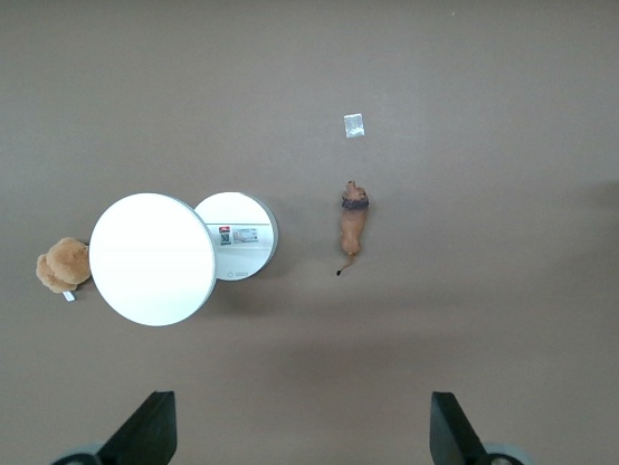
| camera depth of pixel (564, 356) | 58 centimeters. |
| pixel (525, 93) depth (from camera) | 56 centimeters. |
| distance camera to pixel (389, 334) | 60 centimeters. |
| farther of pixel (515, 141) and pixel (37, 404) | Pixel (37, 404). |
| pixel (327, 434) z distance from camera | 62 centimeters. |
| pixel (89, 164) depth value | 62 centimeters. |
